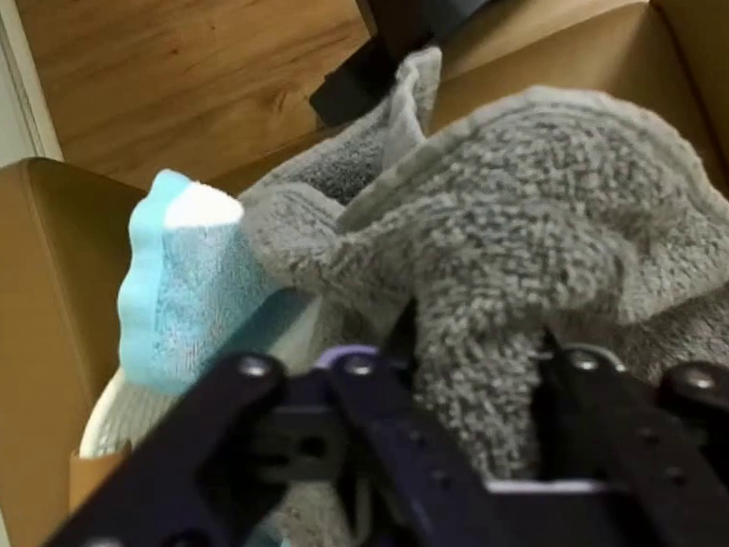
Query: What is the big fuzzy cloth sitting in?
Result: It is in an open brown box, along with other cloths.
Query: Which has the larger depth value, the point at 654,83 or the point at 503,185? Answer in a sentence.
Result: The point at 654,83 is farther.
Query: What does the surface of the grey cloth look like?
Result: It has a nubby, looped texture like terry towelling, speckled in lighter and darker grey.
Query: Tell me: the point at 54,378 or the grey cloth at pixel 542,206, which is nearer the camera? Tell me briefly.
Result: The grey cloth at pixel 542,206, it seems.
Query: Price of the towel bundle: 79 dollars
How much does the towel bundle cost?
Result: 79 dollars
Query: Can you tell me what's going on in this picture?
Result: A robot's dark gripper is reaching over an open brown box and seems to be holding a grey, towel-like cloth. A light blue and white cloth lies beside it, and a wooden surface shows outside the box.
